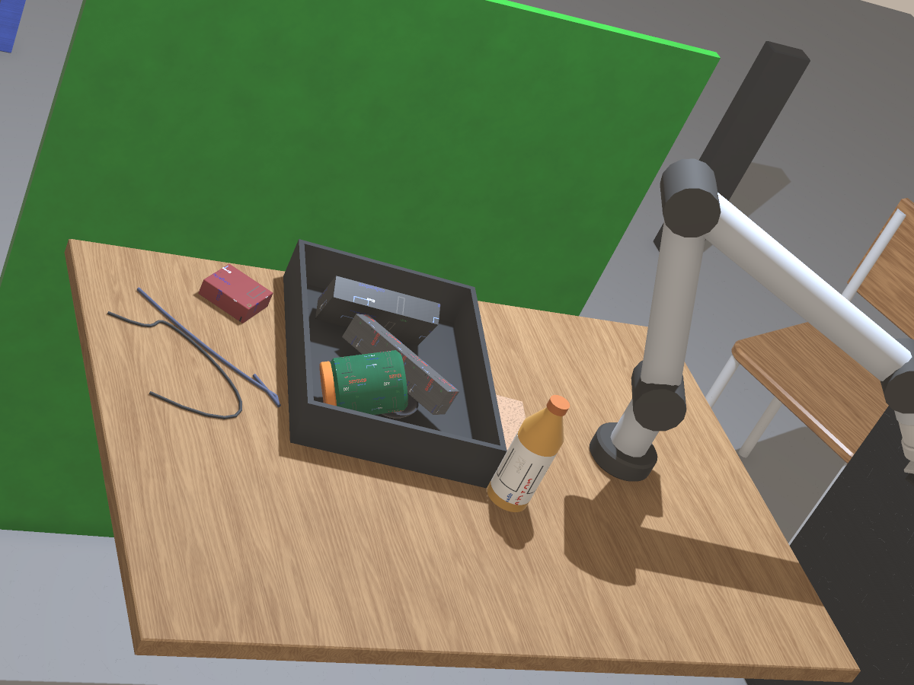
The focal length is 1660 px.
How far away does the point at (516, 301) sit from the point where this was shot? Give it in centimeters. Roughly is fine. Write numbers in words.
Three hundred nineteen centimetres.
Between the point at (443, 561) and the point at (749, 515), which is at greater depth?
The point at (749, 515).
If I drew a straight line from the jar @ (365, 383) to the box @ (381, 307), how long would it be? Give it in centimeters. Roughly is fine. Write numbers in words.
Twenty-two centimetres.
